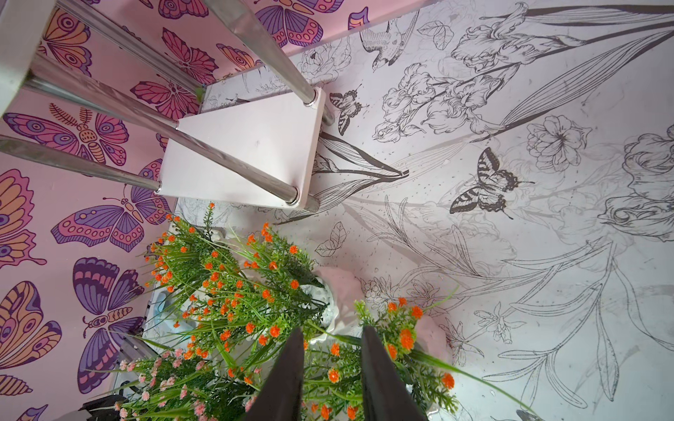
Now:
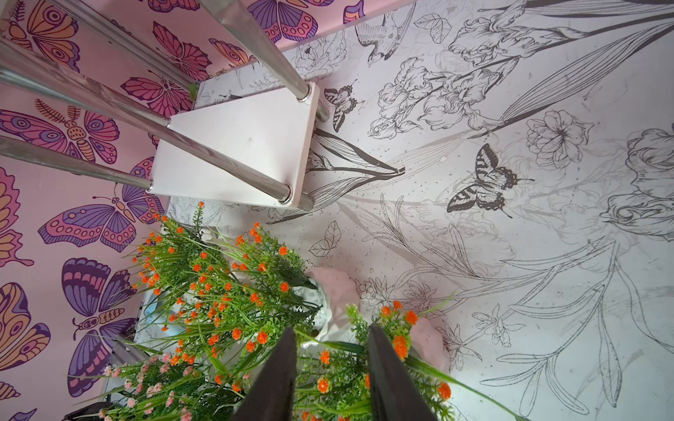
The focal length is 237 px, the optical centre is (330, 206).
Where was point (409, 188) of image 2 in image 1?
[413, 190]
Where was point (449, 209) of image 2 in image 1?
[451, 211]
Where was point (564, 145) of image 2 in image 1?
[563, 149]
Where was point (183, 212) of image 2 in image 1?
[190, 213]
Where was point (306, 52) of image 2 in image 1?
[312, 57]
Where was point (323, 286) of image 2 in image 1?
[329, 285]
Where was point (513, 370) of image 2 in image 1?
[514, 366]
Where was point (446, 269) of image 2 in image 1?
[449, 268]
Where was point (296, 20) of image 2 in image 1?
[301, 26]
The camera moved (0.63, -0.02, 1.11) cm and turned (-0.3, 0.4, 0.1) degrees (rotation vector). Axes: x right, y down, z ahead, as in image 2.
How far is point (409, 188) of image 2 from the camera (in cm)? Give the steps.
Match in image 1: (413, 190)
Lens distortion: small
Corrected for the turn = (413, 190) rotated by (0.3, -0.4, -0.1) degrees = (411, 189)
Disparity in x = 411 - 409 = 2 px, too small to triangulate
Estimated depth ~ 33.4 cm
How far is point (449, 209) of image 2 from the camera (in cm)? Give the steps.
Match in image 1: (451, 211)
Lens distortion: small
Corrected for the turn = (451, 211) rotated by (0.3, -0.4, -0.1) degrees = (449, 210)
Disparity in y = 210 - 209 = 1 px, too small to triangulate
Estimated depth ~ 30.3 cm
